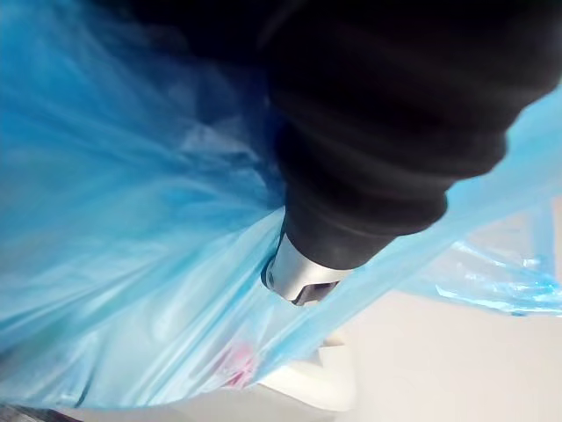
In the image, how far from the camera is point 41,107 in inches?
2.24

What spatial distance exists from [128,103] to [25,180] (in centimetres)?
3.2

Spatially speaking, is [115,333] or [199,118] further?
[115,333]

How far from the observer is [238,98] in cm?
6.6

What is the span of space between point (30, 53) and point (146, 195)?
4.2 cm

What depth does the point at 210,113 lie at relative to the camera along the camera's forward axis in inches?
2.63

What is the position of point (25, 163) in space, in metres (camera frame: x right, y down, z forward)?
(-0.062, -0.013, 0.062)

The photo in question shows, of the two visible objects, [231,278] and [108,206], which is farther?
[231,278]

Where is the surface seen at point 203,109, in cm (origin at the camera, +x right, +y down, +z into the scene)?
(-2.1, -2.8, 6.6)

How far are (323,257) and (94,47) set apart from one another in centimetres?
7.6

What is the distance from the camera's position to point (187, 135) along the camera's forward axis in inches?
2.81

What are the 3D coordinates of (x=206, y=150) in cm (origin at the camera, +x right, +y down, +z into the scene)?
(-2.3, -1.9, 7.5)

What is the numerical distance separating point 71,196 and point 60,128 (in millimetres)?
20

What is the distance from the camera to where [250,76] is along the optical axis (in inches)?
2.51

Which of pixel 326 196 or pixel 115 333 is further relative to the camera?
pixel 115 333

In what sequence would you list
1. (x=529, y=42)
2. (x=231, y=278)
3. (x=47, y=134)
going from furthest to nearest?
(x=231, y=278)
(x=47, y=134)
(x=529, y=42)

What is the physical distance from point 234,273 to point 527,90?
11.3 cm

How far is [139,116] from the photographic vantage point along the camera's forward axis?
6.5cm

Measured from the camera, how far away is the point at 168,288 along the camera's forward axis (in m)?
0.12

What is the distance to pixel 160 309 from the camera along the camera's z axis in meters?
0.13

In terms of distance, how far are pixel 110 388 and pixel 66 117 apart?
0.590 feet

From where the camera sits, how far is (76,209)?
0.08 meters

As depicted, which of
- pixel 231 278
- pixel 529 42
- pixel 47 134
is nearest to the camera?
pixel 529 42
